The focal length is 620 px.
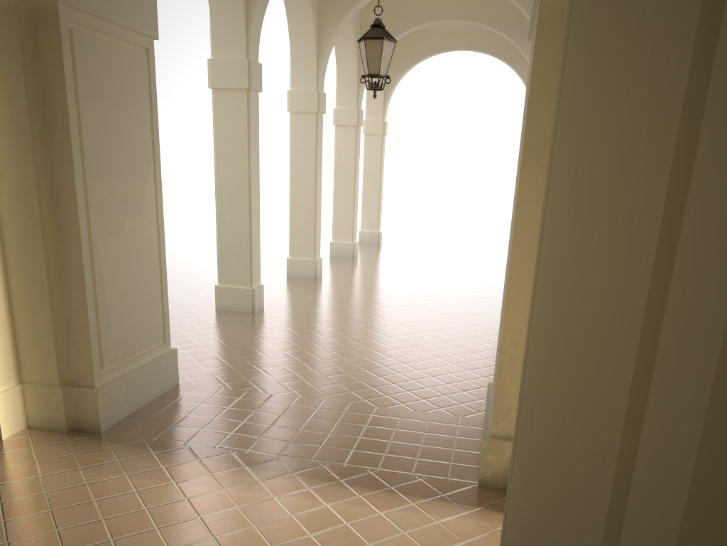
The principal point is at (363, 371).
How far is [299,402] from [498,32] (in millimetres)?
13192

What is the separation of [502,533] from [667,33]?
61.8 inches

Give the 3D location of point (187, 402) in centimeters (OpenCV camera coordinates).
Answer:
(-188, 33, 666)

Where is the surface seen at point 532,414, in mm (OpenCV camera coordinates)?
(334, 83, 1233)

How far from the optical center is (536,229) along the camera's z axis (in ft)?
14.9

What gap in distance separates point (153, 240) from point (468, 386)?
3944 millimetres

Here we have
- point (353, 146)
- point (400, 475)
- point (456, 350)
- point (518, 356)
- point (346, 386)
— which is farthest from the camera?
point (353, 146)

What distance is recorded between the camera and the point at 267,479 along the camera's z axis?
5.10 m

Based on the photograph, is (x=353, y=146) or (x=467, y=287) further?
(x=353, y=146)

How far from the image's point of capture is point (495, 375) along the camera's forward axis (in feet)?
17.4

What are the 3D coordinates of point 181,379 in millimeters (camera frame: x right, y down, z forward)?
(-2158, 82, 7366)

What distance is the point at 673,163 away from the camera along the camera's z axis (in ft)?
1.28

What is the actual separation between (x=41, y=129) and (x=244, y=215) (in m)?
5.31

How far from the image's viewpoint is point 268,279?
1410cm

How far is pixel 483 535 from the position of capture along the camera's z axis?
14.6 ft

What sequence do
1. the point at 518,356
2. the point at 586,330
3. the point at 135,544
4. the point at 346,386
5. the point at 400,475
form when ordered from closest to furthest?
the point at 586,330 → the point at 135,544 → the point at 518,356 → the point at 400,475 → the point at 346,386

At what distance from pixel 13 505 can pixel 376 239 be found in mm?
18055

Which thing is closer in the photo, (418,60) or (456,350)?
(456,350)

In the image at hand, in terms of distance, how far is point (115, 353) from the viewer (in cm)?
601

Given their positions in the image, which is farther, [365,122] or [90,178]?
[365,122]

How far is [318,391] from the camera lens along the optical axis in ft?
23.5

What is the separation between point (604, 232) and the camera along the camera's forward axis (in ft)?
2.01

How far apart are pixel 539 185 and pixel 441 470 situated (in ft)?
8.04
